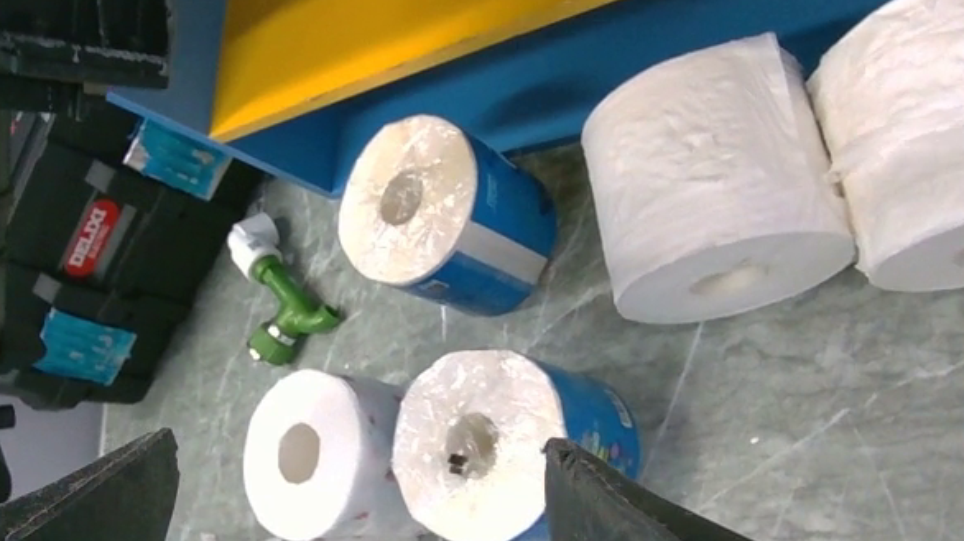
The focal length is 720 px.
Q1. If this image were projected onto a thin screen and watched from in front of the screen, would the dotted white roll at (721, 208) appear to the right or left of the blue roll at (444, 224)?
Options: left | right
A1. right

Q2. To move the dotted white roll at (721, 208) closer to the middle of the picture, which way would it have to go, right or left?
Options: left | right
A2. left

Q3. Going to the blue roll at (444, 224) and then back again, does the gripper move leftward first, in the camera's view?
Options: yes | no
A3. no

